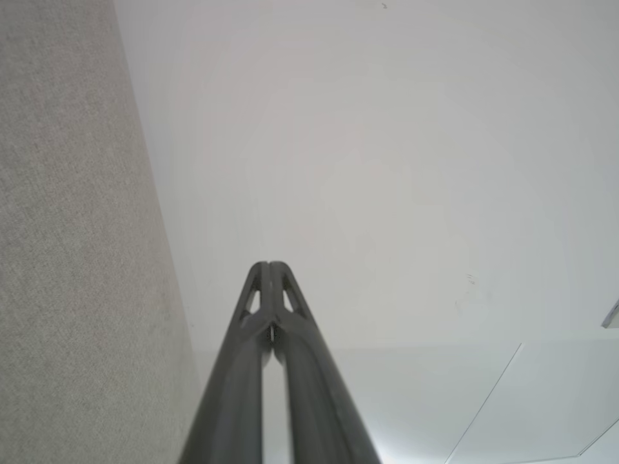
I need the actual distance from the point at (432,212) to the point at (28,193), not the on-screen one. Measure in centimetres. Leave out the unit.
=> 59.1
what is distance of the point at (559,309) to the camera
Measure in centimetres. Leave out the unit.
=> 74.6
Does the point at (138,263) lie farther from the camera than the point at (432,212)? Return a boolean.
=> false
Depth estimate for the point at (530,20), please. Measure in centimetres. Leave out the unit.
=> 44.5
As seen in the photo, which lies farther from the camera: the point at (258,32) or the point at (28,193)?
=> point at (258,32)
